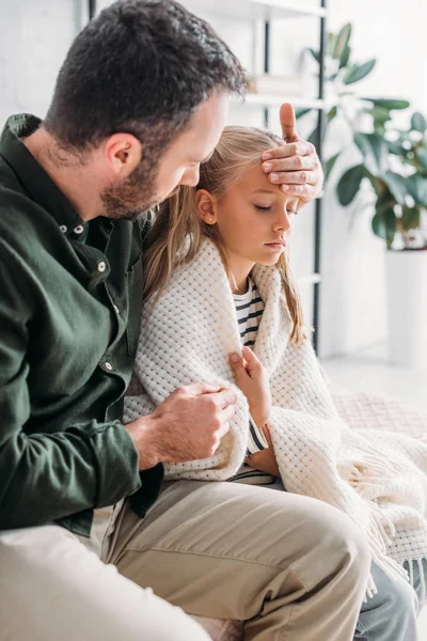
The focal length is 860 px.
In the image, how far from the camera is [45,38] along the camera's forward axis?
2.92 metres

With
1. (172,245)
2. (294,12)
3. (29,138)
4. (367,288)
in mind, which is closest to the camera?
(29,138)

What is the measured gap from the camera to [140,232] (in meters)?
1.63

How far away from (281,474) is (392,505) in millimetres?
244

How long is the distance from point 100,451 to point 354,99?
358cm

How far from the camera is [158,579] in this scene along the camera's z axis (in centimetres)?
135

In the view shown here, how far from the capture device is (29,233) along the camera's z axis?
122cm

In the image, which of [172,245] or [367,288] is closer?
[172,245]

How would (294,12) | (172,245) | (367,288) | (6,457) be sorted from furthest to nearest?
(367,288)
(294,12)
(172,245)
(6,457)

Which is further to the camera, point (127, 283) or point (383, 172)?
point (383, 172)

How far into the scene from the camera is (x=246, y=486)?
145 cm

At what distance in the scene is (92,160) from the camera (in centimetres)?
127

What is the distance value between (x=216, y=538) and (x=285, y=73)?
3077 mm

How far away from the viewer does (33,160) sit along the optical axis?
1.26 metres

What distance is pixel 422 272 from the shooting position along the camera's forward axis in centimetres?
409

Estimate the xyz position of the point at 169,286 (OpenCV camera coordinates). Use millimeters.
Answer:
(-83, -63, 1612)

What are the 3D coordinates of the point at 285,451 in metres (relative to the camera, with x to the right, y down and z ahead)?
(0.13, 0.23, 1.55)

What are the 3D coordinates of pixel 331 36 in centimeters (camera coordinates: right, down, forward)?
(56, -134, 410)

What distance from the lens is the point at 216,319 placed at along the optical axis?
160cm

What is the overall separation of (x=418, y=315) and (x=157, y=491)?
2.94 m

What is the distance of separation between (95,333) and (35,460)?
0.24 m

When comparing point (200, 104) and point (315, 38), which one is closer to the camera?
point (200, 104)

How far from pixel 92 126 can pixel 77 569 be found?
0.61 m
